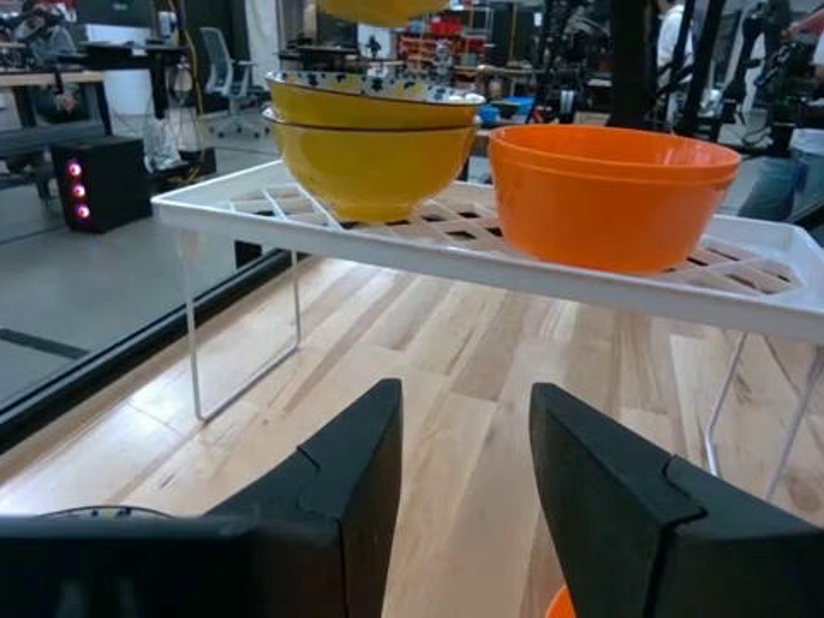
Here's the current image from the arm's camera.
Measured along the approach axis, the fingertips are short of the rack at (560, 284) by 13.9 centimetres.
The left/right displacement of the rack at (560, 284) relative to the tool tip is 4.8 centimetres right.
